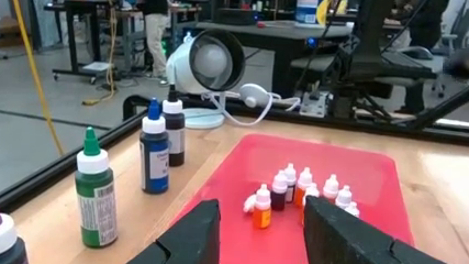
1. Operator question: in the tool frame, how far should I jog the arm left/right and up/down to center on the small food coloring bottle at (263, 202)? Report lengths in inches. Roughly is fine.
1 in to the right, 5 in down
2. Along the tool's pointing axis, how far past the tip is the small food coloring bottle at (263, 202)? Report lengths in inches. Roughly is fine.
9 in
